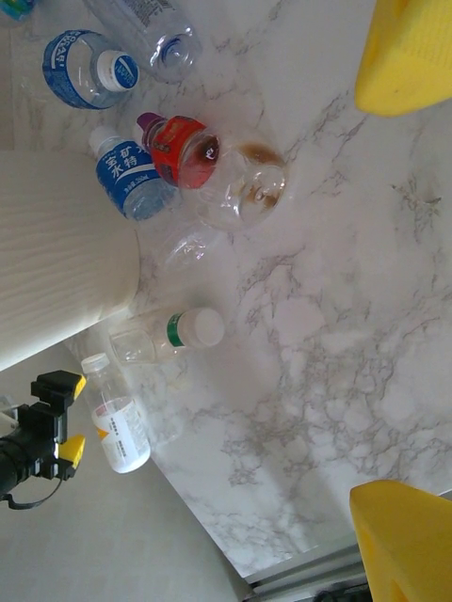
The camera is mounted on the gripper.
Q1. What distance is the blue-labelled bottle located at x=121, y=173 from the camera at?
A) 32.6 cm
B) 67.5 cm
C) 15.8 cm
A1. A

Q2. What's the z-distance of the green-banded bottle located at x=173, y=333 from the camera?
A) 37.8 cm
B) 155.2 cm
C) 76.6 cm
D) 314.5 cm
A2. A

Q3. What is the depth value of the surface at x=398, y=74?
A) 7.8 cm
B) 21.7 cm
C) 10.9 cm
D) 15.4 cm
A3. A

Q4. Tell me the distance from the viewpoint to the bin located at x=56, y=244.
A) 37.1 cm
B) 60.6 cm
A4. A

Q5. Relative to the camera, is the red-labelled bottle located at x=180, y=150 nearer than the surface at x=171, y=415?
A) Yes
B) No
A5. A

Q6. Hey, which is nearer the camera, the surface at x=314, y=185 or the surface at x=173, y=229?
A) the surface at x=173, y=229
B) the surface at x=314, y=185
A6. B

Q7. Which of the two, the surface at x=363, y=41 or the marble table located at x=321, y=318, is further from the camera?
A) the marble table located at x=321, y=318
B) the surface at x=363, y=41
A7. A

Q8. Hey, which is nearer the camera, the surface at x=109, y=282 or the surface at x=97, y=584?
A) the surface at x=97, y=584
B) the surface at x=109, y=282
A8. B

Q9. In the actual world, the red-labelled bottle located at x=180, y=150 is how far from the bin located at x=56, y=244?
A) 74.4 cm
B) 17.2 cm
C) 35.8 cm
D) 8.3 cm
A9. B

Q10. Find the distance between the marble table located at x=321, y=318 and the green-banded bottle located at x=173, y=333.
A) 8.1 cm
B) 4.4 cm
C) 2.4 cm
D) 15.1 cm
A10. D

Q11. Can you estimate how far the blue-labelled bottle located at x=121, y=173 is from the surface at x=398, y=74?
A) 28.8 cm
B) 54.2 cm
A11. A

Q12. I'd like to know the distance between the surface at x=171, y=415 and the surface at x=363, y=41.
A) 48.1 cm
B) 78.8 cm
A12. A

